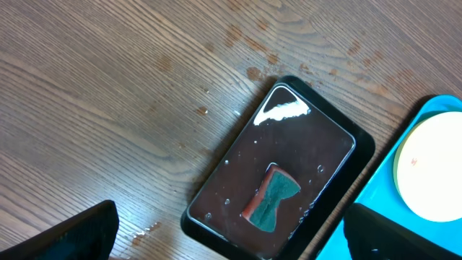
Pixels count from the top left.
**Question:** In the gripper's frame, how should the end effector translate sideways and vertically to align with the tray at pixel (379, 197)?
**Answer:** The gripper should go 25.5 centimeters to the right and 20.8 centimeters down.

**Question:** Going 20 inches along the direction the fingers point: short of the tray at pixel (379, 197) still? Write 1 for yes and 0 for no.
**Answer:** 0

